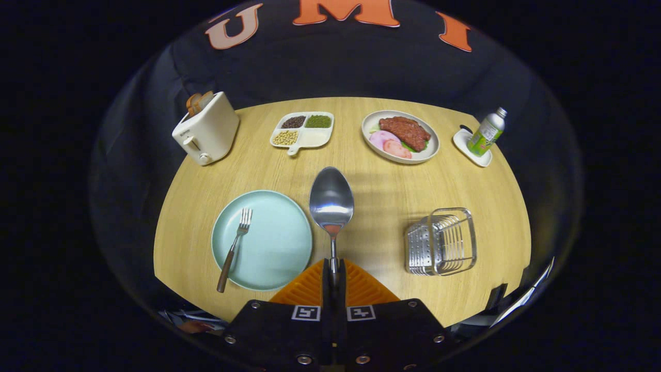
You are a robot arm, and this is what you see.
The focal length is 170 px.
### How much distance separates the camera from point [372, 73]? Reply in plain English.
Estimated at 18.7 inches.

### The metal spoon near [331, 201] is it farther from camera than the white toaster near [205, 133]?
No.

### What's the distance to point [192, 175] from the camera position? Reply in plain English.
Roughly 15.8 inches.

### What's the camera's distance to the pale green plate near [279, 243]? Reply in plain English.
Around 11.1 inches.

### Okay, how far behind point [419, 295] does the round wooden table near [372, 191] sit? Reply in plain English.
I'd say 4.5 inches.

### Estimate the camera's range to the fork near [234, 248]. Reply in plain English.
The fork near [234, 248] sits about 10.3 inches away.

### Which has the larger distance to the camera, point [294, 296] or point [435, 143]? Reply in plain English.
I think point [435, 143].

